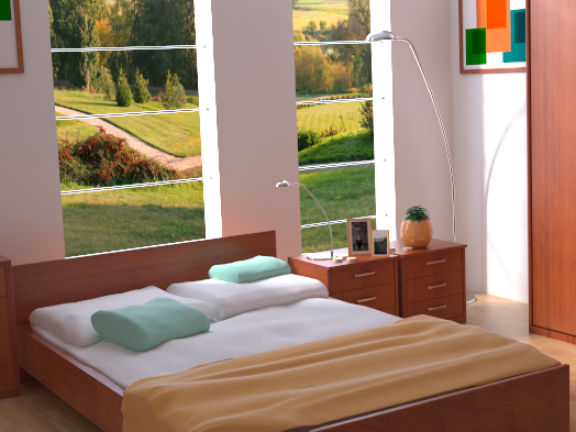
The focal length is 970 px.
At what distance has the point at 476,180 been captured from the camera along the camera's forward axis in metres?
5.97

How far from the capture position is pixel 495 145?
5.80m

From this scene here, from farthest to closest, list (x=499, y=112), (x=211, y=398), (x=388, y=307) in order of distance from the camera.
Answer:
(x=499, y=112) → (x=388, y=307) → (x=211, y=398)

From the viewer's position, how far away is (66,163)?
273 inches

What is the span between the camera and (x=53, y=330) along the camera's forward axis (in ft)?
13.8

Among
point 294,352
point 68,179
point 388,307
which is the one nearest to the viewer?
point 294,352

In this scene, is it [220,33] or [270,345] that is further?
[220,33]

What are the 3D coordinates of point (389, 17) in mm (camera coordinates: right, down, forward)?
(597, -1172, 5754)

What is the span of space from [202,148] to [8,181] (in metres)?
1.17

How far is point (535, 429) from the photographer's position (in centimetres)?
349

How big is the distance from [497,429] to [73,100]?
4.46 meters

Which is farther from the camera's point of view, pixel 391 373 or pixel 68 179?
pixel 68 179

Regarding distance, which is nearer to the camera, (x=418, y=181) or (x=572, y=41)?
(x=572, y=41)

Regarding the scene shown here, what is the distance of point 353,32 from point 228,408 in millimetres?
4977

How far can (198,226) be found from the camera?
7.45 metres

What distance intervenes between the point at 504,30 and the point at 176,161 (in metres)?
2.75

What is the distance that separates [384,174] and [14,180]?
232cm

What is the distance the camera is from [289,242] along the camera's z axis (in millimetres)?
5525

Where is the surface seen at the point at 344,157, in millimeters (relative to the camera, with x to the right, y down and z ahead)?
(445, -461, 7723)

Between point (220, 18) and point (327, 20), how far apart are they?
8.32 feet

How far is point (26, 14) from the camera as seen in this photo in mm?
4581

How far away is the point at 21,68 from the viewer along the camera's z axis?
458 centimetres

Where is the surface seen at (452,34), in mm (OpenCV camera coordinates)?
(1002, -1110, 5996)
